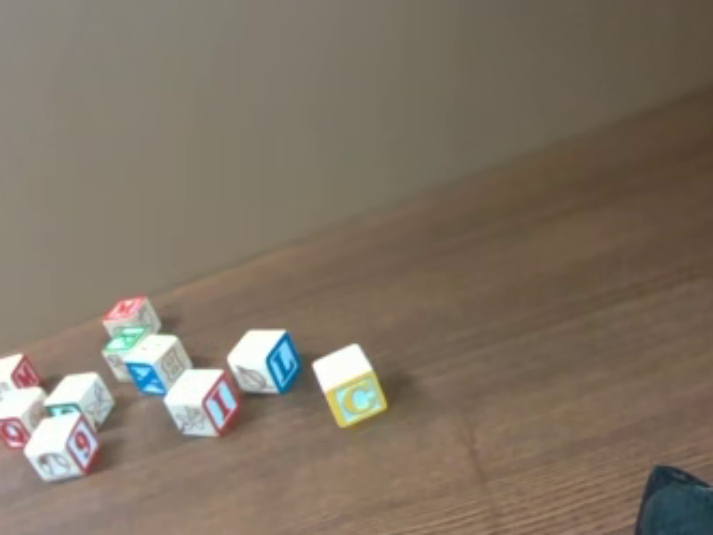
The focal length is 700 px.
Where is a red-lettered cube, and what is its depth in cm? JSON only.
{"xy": [16, 417], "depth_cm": 48.4}
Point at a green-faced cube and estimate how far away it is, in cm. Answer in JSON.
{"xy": [82, 396], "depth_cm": 47.5}
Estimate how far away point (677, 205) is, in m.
0.466
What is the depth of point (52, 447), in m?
0.433
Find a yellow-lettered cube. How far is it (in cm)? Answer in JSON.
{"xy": [344, 374], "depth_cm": 38.5}
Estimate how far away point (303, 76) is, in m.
0.585
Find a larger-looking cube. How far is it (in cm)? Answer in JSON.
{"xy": [159, 362], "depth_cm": 48.2}
